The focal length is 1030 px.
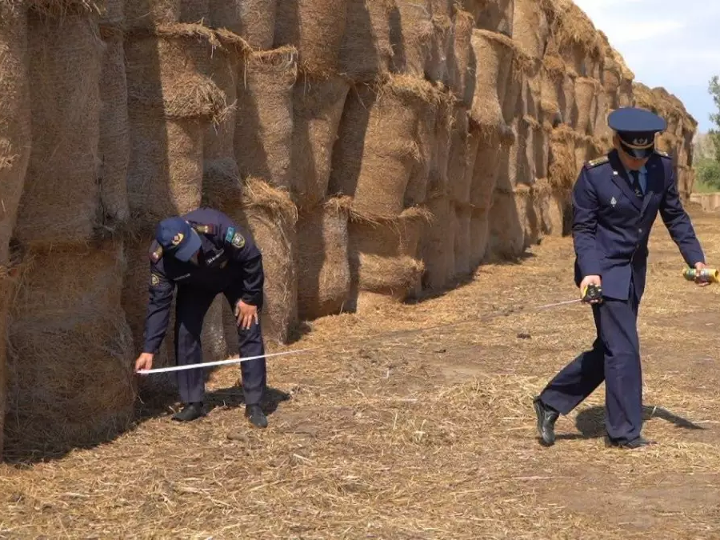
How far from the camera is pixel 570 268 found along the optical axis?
53.3ft

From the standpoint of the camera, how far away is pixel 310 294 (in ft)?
32.2

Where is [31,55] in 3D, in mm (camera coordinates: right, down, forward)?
(-1718, -1123, 5466)

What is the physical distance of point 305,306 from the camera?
9.86m

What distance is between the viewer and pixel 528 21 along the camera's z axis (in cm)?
1826

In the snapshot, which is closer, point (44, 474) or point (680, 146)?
point (44, 474)

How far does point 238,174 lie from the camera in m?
8.13

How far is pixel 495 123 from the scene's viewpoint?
14.5m

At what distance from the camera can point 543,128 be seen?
19573 millimetres

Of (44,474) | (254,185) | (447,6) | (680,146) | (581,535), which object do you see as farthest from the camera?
(680,146)

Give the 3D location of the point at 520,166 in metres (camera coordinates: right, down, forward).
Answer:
(2.86, -1.85, 18.34)

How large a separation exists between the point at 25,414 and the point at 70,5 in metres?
2.22

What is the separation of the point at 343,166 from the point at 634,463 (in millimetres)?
5719

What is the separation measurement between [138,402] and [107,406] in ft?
2.14

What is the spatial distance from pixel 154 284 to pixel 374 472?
1.86 m

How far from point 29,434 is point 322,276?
14.7 ft

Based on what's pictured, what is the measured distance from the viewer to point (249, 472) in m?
5.36

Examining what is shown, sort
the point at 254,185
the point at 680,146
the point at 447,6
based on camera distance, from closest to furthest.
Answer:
1. the point at 254,185
2. the point at 447,6
3. the point at 680,146

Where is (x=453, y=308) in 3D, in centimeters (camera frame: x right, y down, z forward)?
(105, 43, 1157)

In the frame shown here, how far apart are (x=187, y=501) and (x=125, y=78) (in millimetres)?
2902

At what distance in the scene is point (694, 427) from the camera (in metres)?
6.28

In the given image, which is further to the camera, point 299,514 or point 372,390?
point 372,390

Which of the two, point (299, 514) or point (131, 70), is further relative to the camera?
point (131, 70)
